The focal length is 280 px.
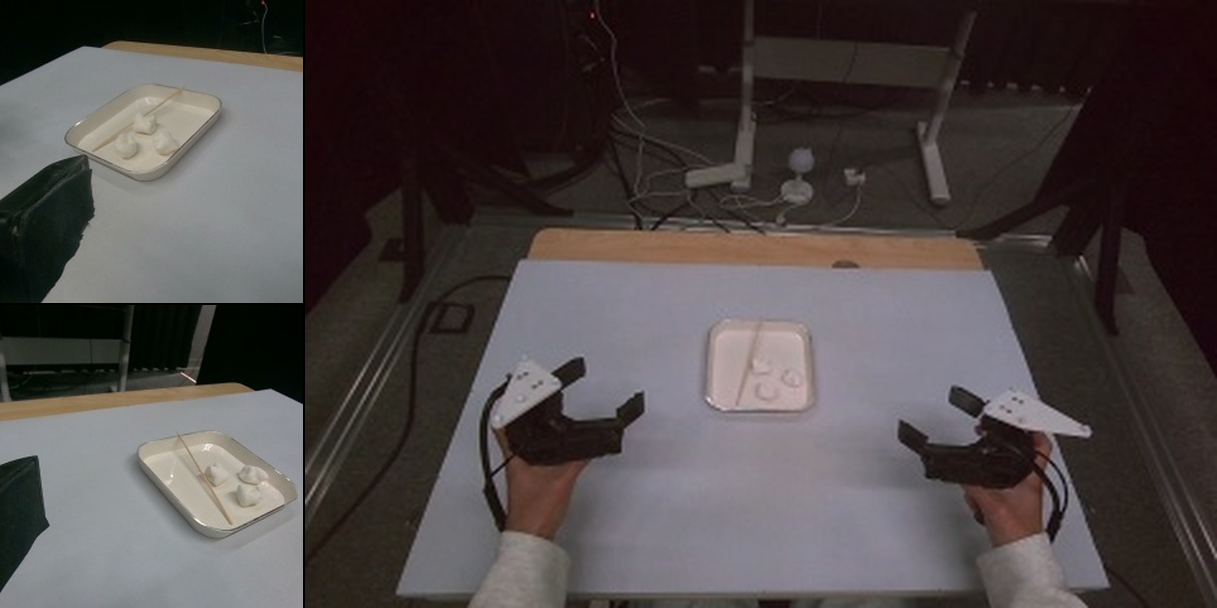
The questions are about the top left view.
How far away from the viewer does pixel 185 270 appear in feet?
0.632

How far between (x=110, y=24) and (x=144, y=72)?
934 mm

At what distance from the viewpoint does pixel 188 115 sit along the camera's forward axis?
13.49 inches

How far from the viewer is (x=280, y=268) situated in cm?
17.4

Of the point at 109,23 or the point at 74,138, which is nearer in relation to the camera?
the point at 74,138

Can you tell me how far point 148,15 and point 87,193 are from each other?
1.482 m

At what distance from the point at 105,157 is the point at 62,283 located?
0.139m

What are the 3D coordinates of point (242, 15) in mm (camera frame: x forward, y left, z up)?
(1578, -550, 817)

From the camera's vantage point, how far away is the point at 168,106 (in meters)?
0.371

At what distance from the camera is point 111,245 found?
226mm

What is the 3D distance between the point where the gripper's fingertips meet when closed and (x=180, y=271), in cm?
11.5

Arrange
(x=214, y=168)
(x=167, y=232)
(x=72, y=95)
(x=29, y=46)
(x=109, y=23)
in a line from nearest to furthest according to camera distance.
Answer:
1. (x=167, y=232)
2. (x=214, y=168)
3. (x=72, y=95)
4. (x=29, y=46)
5. (x=109, y=23)

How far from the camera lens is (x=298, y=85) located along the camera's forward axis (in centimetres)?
33.9

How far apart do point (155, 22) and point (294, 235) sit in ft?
4.745

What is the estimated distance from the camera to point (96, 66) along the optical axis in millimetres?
560

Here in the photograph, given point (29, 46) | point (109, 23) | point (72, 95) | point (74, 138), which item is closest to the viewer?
point (74, 138)

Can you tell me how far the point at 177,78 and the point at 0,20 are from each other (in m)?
0.844

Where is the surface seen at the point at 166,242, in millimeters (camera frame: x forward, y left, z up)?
(214, -12, -71)

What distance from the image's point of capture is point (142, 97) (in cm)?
40.5

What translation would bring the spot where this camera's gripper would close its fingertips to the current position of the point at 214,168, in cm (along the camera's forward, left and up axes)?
(15.3, -3.6, -1.0)

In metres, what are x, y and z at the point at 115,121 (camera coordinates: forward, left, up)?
(0.373, 0.045, 0.039)

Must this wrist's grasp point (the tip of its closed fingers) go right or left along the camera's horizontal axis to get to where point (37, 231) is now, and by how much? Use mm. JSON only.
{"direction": "left", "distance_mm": 51}

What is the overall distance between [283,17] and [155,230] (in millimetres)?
1703

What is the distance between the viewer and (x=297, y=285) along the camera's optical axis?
0.162m

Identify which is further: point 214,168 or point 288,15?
point 288,15

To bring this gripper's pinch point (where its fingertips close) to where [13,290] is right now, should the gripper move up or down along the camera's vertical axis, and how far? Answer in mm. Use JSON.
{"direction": "down", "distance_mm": 23}

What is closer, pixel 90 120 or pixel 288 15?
pixel 90 120
